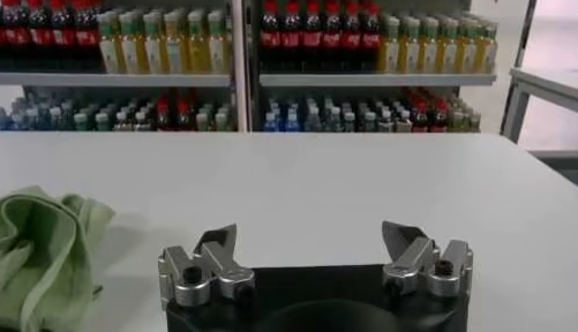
Distance from camera: which is greater, the spot at pixel 170,171 or the spot at pixel 466,4? Use a full sentence.
Answer:
Of the pair the spot at pixel 170,171 and the spot at pixel 466,4, the one farther out is the spot at pixel 466,4.
Does the spot at pixel 262,47 fall at a range of less than 3.3 m from the camera?
Answer:
Yes
Can you tell me whether the spot at pixel 323,53 or the spot at pixel 163,317 is closer to the camera? Use a full sentence.
Answer:
Of the spot at pixel 163,317 and the spot at pixel 323,53, the one nearer the lens is the spot at pixel 163,317.
Estimate the distance from the camera to the spot at pixel 293,2. I need it in metres. Tell me briefly.
Answer:
The depth of the spot at pixel 293,2 is 1.32 m.
what depth is the spot at pixel 186,106 at
I need it in metres. Use a full sentence.
Answer:
Seen from the camera, the spot at pixel 186,106 lies at a depth of 1.43 m.
